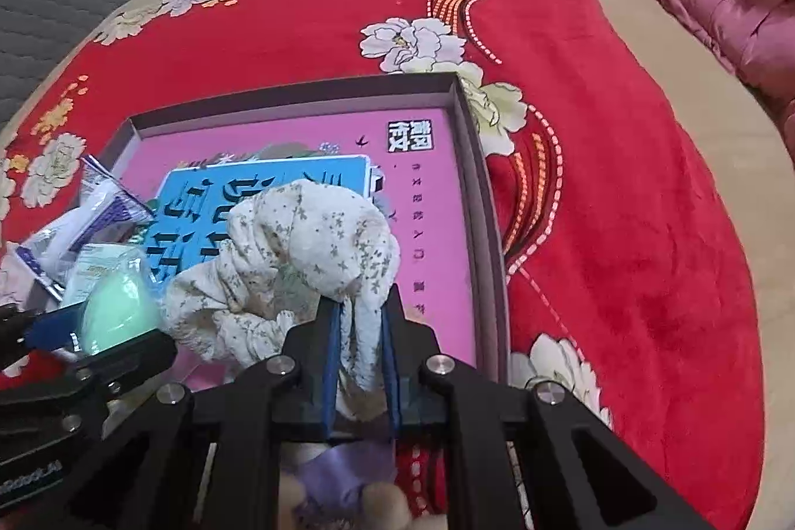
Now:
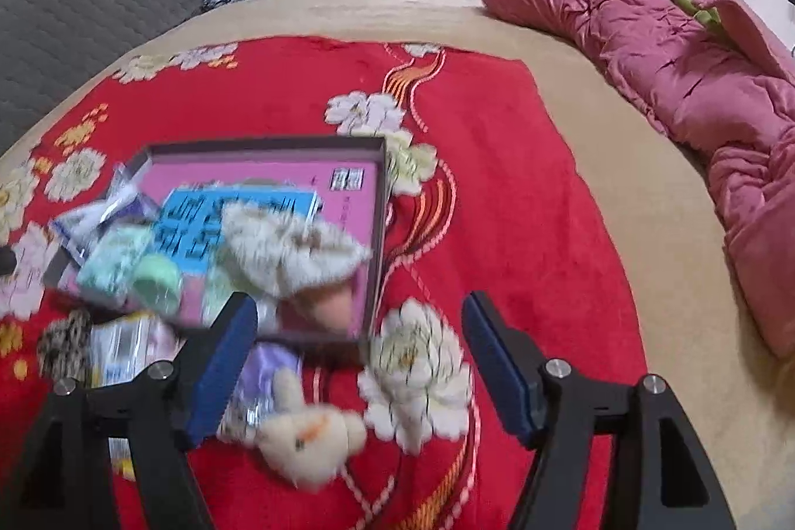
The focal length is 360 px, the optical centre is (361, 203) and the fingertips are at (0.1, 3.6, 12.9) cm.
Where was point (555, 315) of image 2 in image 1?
[691, 320]
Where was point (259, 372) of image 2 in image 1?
[339, 492]
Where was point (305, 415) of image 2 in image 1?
out of view
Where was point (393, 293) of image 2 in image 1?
[515, 322]
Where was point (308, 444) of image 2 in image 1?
out of view
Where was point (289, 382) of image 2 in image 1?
[385, 496]
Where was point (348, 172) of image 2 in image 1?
[410, 125]
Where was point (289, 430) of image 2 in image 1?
out of view
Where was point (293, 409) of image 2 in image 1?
out of view
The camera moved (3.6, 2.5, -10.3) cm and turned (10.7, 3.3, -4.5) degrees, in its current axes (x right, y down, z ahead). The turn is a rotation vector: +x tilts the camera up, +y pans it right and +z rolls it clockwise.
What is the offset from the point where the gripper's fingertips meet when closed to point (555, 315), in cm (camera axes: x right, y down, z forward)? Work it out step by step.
Same point in image 1: (691, 320)
Lens distortion: too large to triangulate
Depth by eye ≈ 23.7 cm
Right of the camera ≈ 14.8 cm
Down from the camera ≈ 8.6 cm
Offset = (right, down, depth) - fingertips = (14.8, 8.6, 23.7) - (0.1, 3.6, 12.9) = (14.7, 5.0, 10.8) cm
If I closed now, would that point be between the fingertips? no
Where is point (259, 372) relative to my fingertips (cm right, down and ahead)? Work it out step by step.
Same point in image 1: (339, 492)
Lens distortion: too large to triangulate
Depth by eye ≈ 18.5 cm
Right of the camera ≈ -5.9 cm
Down from the camera ≈ 9.8 cm
Offset = (right, down, depth) - fingertips = (-5.9, 9.8, 18.5) - (0.1, 3.6, 12.9) = (-6.0, 6.2, 5.6) cm
If I closed now, would that point be between the fingertips? no
